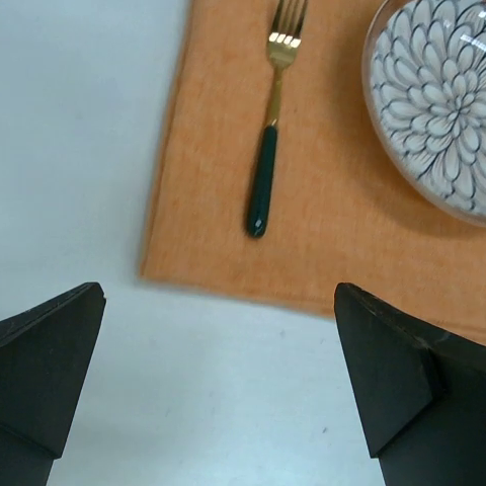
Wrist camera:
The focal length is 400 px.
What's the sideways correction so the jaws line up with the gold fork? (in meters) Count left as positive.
-0.039
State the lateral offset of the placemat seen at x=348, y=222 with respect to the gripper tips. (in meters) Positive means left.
-0.086
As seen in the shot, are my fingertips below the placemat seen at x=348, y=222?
yes
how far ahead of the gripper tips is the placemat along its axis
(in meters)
0.116
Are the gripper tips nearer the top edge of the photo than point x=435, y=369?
yes
